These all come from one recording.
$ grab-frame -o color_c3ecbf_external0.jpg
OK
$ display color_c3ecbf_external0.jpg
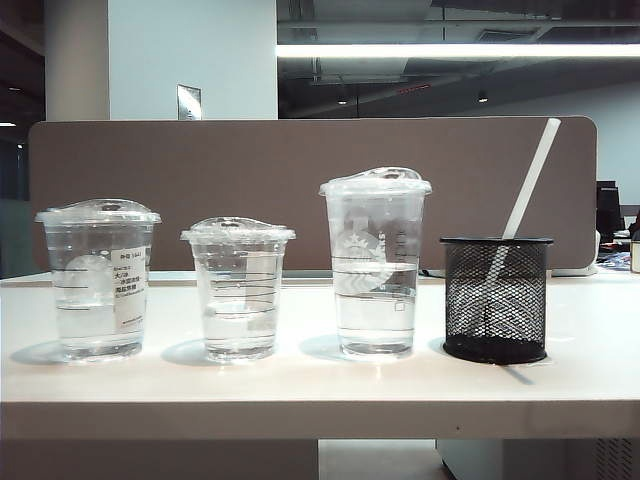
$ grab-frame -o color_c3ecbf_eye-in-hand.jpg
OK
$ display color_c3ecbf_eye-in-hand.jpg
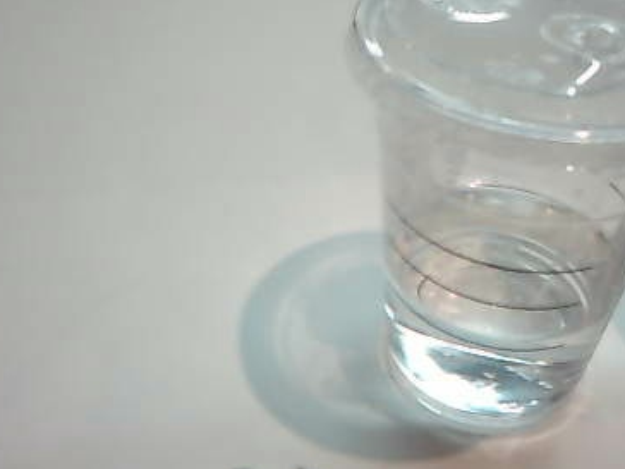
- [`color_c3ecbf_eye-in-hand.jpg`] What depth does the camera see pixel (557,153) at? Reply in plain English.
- Around 16.3 centimeters.
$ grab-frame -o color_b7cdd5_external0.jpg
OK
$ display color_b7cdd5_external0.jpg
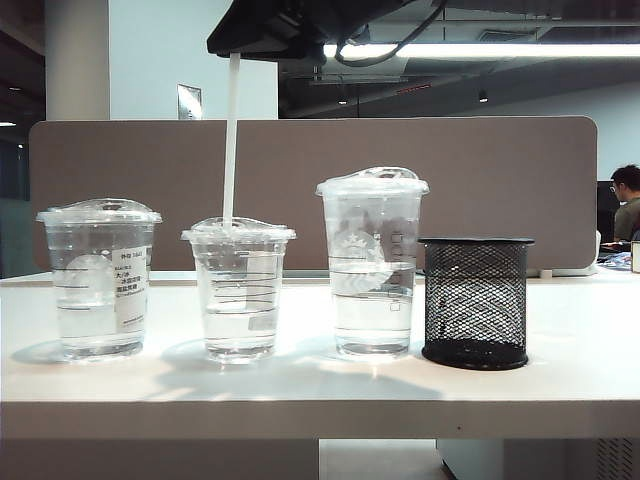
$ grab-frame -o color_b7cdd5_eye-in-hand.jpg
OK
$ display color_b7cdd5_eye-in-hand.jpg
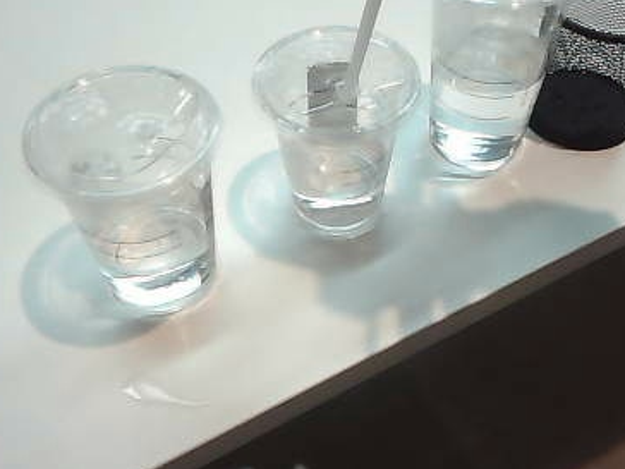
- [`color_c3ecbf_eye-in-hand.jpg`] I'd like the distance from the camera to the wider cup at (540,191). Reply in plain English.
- I'd say 17.4 centimeters.
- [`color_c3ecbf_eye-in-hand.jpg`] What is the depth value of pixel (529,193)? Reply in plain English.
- Depth: 17.5 centimeters.
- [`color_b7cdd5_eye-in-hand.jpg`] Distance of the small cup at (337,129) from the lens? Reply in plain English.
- I'd say 42.3 centimeters.
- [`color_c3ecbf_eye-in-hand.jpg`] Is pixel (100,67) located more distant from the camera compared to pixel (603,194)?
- yep
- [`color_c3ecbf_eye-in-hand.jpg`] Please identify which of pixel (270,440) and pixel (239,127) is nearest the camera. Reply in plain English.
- I'd say pixel (270,440).
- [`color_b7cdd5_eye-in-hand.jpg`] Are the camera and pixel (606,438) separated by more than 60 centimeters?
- yep
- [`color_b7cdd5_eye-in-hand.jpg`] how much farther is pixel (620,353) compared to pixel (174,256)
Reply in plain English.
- That's about 82.1 centimeters.
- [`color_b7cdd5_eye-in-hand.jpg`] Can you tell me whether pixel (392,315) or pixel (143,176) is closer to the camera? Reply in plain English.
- Pixel (143,176) is nearer the lens.
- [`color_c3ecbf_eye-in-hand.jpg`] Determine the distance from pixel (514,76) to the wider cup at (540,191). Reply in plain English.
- Roughly 2.9 centimeters.
